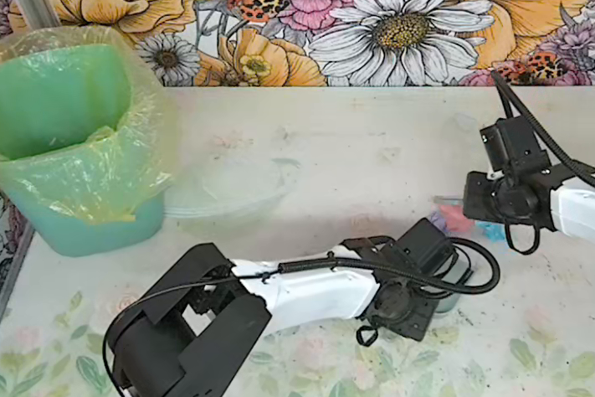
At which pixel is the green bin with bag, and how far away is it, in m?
(77, 125), 1.000 m
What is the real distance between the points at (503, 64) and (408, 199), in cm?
35.8
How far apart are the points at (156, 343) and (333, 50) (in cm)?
77.5
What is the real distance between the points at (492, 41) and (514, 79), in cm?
12.0
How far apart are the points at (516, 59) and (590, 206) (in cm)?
62.8
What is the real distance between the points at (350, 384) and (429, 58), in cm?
62.0
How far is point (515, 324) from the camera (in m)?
0.941
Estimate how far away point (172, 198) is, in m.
1.066
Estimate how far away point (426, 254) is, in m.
0.748
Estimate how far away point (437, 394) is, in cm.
87.1
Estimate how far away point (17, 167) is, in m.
0.782
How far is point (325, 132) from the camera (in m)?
1.176
